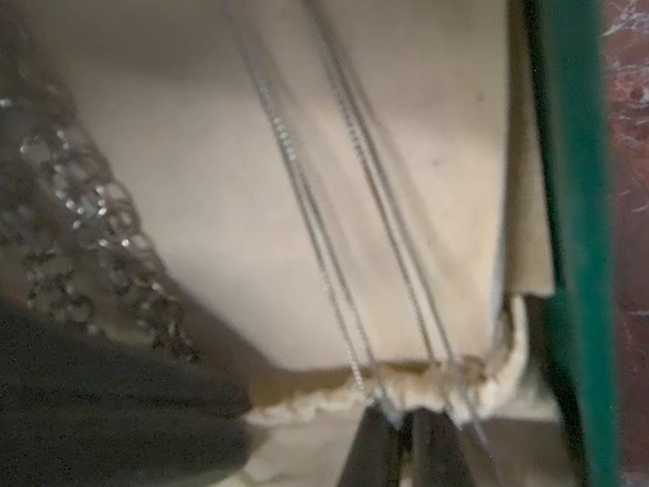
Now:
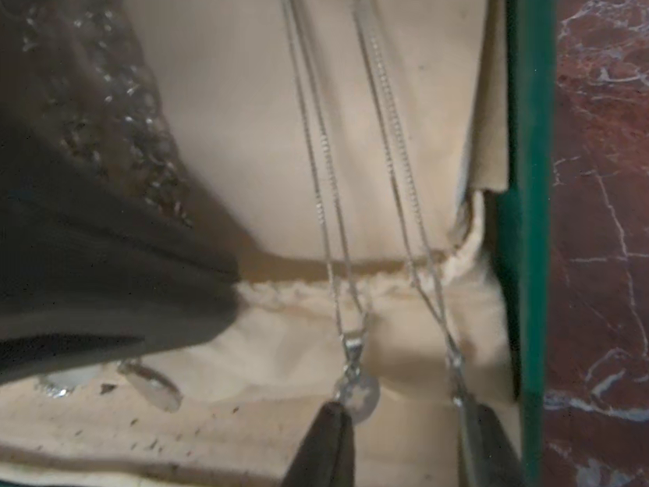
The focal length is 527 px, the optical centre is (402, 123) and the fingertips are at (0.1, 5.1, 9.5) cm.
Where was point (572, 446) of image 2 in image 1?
out of view
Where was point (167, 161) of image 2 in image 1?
[153, 282]
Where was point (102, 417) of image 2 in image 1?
out of view
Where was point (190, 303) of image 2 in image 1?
[192, 457]
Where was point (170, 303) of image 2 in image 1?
[168, 465]
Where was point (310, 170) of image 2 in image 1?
[320, 280]
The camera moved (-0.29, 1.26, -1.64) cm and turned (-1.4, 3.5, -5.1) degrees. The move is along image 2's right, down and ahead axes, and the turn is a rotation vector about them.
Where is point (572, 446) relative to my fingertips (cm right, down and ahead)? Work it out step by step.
Match in image 1: out of view, so can't triangulate
Estimated depth ≈ 16.2 cm
Right of the camera ≈ 5.2 cm
Down from the camera ≈ 9.3 cm
From the fingertips = (right, down, depth) - fingertips = (5.2, 9.3, 16.2) - (0.1, 5.1, 9.5) = (5.1, 4.2, 6.7) cm
Between the fingers? no
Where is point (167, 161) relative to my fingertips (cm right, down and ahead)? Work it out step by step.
Match in image 1: (153, 282)
Lens distortion: small
Without the rotation = (153, 282) rotated by (1.4, -3.5, 5.1) degrees = (101, 248)
Disparity in y = 248 - 161 = 87 px
Pixels from centre = 248 - 123 = 125 px
Depth = (focal length · move down - pixels from centre · move ahead) / disparity = (527 · 1.26 - 125 · (-1.64)) / 87 = (664.02 - (-205)) / 87 = 869.02 / 87 = 10.0 cm
Right of the camera = (x - centre x) · depth / focal length = (167 - 402) · 10.0 / 527 = -4.5 cm
Down from the camera = (y - centre y) · depth / focal length = (161 - 123) · 10.0 / 527 = 0.7 cm
From the fingertips = (right, down, depth) - fingertips = (-4.5, 0.7, 10.0) - (0.1, 5.1, 9.5) = (-4.6, -4.4, 0.5) cm
Between the fingers? no
